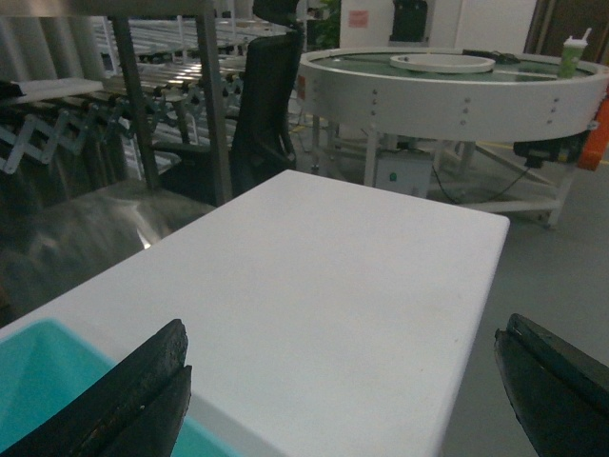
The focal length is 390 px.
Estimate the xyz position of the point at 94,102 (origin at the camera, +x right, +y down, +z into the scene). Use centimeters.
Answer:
(-83.9, -52.2, 147.1)

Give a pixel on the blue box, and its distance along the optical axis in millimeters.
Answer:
(39, 381), 324 millimeters

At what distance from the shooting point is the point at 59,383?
33.6 centimetres

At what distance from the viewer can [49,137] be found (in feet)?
4.349

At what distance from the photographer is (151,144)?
4.521ft

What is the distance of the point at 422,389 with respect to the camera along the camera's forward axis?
14.93 inches

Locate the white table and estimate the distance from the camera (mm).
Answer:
[362,257], 587 mm

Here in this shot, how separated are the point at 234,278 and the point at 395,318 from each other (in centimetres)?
22.6

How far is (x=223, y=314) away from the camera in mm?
475

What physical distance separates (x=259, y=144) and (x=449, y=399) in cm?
118.5

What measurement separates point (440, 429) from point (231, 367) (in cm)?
21.1

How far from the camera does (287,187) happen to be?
2.705 ft

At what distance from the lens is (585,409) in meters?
0.074

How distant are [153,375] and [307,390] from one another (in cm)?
32.2

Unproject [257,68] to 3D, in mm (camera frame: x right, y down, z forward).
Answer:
(-174, -527, 1190)

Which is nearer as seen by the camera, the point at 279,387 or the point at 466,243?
the point at 279,387

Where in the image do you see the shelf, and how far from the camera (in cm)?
(214,105), 109.2 cm

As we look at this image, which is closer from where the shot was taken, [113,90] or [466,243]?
[466,243]

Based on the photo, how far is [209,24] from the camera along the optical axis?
1.012m

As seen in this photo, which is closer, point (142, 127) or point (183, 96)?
point (142, 127)
